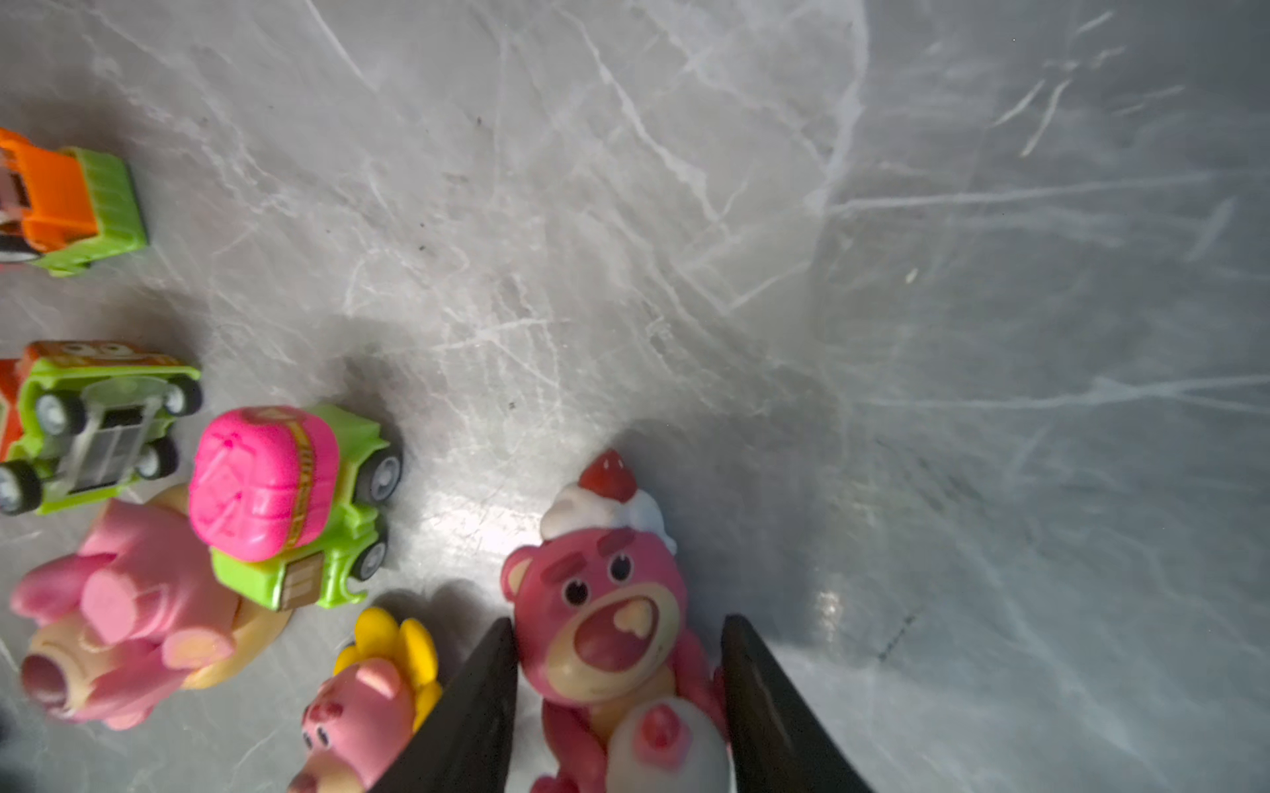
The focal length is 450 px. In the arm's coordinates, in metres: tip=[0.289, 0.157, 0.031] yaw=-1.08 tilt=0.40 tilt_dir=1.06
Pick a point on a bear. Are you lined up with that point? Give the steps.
Bear: pixel (604, 619)
Spot straight below the gripper: (614, 637)
Offset right in the picture ≈ 0.001 m
Offset up in the picture ≈ 0.012 m
Picture right, in the arm's axes = (cos(yaw), sin(yaw)) = (cos(-1.08), sin(-1.08)) = (0.471, -0.882)
Picture up, in the arm's axes = (-sin(yaw), cos(yaw)) = (0.882, 0.471)
Move = offset right × picture right + offset up × picture up = 0.001 × (0.471, -0.882) + 0.012 × (0.882, 0.471) = (0.011, 0.005) m
Target = tip + move = (0.289, 0.157) + (0.011, 0.005) = (0.300, 0.162) m
Length of the move = √(0.011² + 0.005²) = 0.012 m
Lined up (within 0.02 m)? 0.012 < 0.02, so yes
